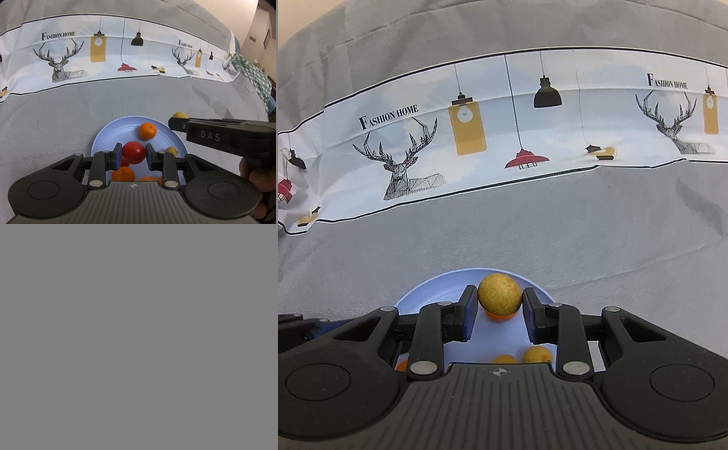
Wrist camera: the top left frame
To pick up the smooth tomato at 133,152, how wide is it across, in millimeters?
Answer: around 29 mm
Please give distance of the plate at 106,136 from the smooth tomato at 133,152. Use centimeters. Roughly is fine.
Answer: around 13 cm
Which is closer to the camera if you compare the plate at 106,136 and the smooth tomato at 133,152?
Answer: the smooth tomato
